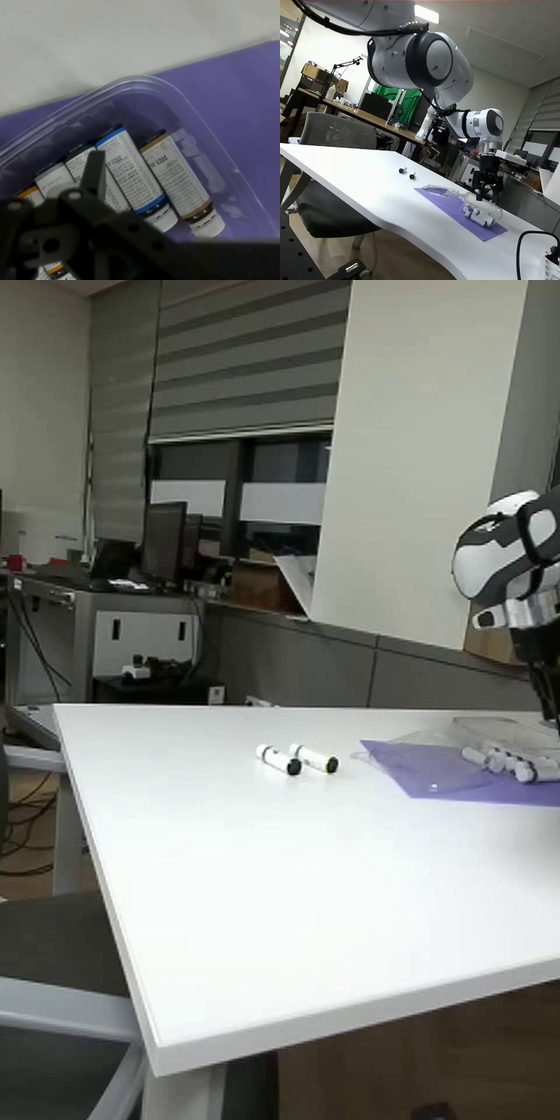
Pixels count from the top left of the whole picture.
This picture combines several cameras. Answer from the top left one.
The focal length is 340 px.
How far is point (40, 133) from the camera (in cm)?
25.4
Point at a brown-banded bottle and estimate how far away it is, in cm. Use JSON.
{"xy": [177, 176], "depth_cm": 22.6}
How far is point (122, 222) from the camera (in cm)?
9.4
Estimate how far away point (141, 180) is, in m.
0.225
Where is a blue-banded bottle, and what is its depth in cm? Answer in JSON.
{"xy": [130, 169], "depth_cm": 22.5}
